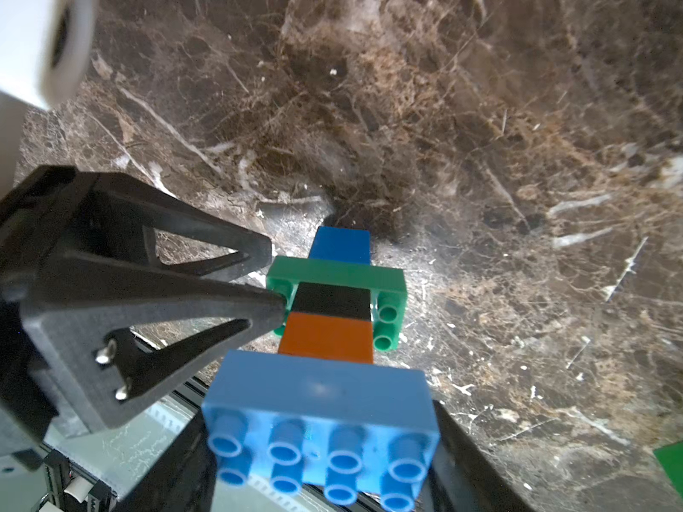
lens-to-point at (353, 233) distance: 17.0 cm
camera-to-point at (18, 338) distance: 8.4 cm
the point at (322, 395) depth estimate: 8.1 cm
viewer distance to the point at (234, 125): 16.6 cm
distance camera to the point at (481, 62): 13.0 cm
